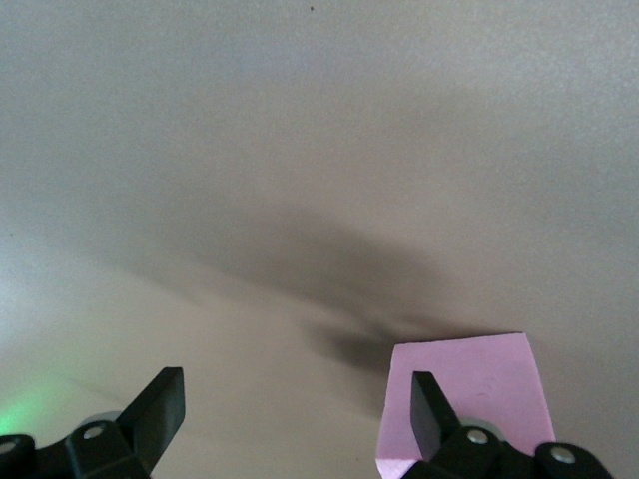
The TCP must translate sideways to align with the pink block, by 0.076 metres right.
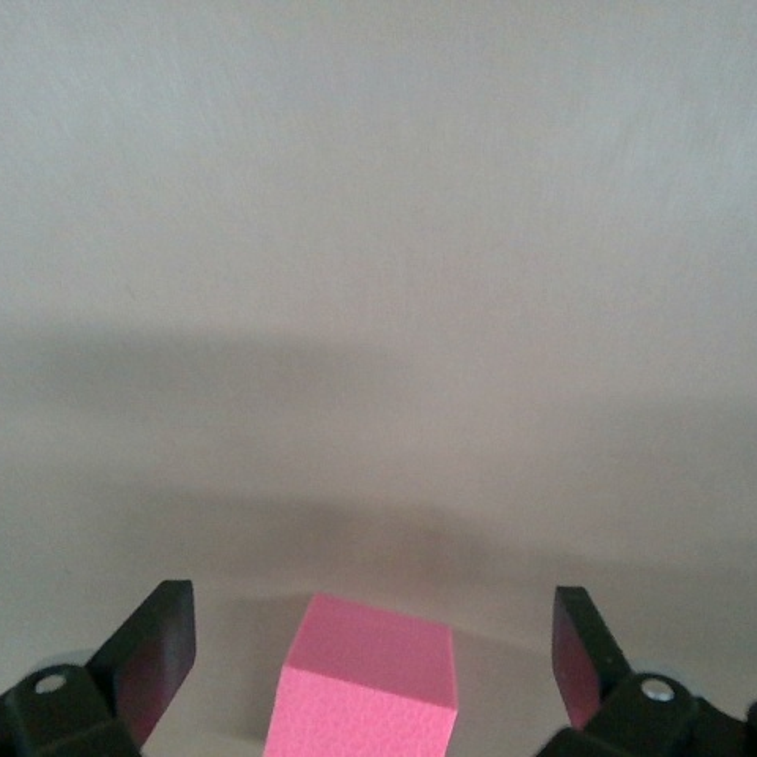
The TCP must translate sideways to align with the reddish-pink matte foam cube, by 0.004 metres left.
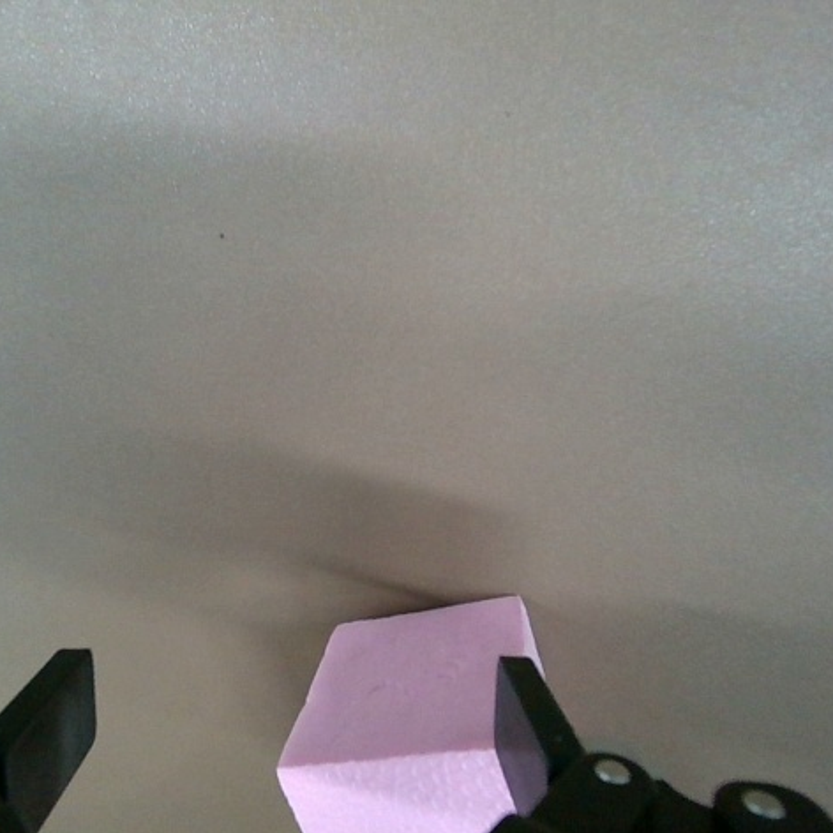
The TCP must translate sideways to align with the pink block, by 0.022 metres right.
